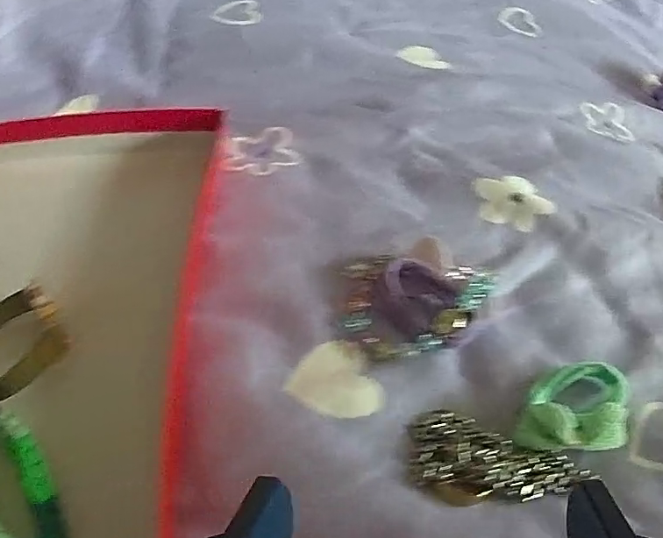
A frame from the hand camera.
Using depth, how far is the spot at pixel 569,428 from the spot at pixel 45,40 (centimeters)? 43.4 cm
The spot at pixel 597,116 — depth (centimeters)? 35.3 cm
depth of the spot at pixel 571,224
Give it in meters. 0.272 m
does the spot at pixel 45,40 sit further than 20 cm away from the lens yes
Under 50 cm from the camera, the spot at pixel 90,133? yes
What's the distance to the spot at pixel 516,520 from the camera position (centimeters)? 16.4 cm
